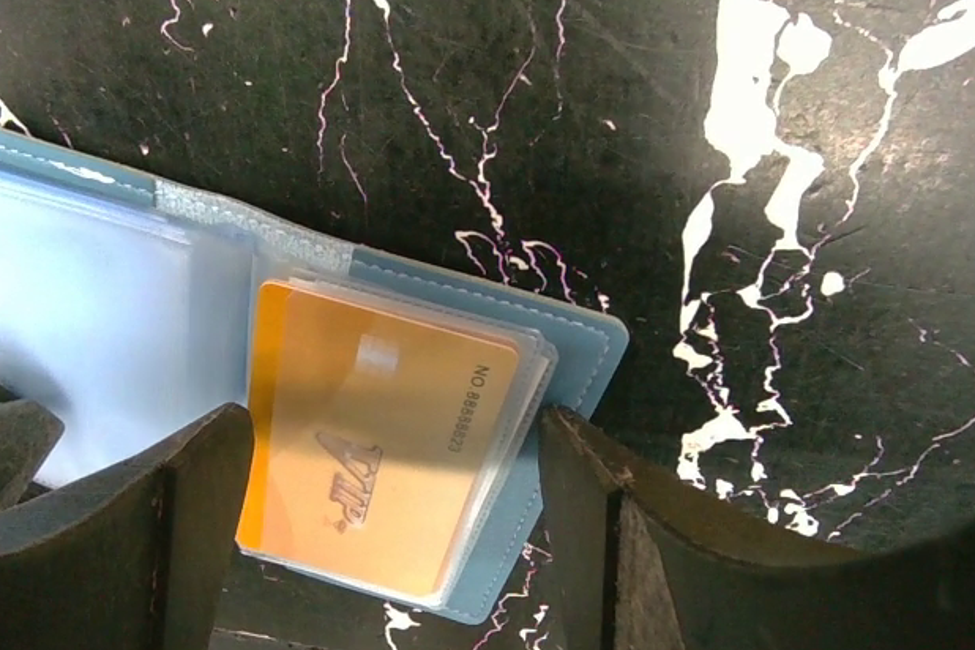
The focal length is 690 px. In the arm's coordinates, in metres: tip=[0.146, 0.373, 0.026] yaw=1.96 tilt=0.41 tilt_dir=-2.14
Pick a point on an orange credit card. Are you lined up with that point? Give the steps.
Orange credit card: at (381, 387)
Spot straight below the gripper: (392, 414)
Offset right in the image ≈ -0.002 m
Offset up in the image ≈ 0.006 m
Image right, in the arm's axes = (cos(yaw), sin(yaw)) = (cos(1.96), sin(1.96)) = (-0.379, 0.925)
Image up, in the arm's axes = (-sin(yaw), cos(yaw)) = (-0.925, -0.379)
Move = offset right * image right + offset up * image up = -0.002 * (-0.379, 0.925) + 0.006 * (-0.925, -0.379) = (-0.005, -0.004) m
New position = tip + move = (0.146, 0.373) + (-0.005, -0.004) = (0.141, 0.369) m
Distance to move = sqrt((-0.005)^2 + (-0.004)^2) = 0.006 m
Lined up (within 0.02 m)? 0.006 < 0.02, so yes
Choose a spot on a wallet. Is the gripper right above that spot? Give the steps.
Wallet: at (147, 305)
Spot straight below the gripper: (392, 414)
Offset right in the image ≈ -0.055 m
Offset up in the image ≈ 0.021 m
Image right, in the arm's axes = (cos(yaw), sin(yaw)) = (cos(1.96), sin(1.96)) = (-0.379, 0.925)
Image up, in the arm's axes = (-sin(yaw), cos(yaw)) = (-0.925, -0.379)
Move = offset right * image right + offset up * image up = -0.055 * (-0.379, 0.925) + 0.021 * (-0.925, -0.379) = (0.001, -0.059) m
New position = tip + move = (0.146, 0.373) + (0.001, -0.059) = (0.147, 0.314) m
Distance to move = sqrt(0.001^2 + (-0.059)^2) = 0.059 m
Lined up (within 0.02 m)? 0.059 >= 0.02, so no
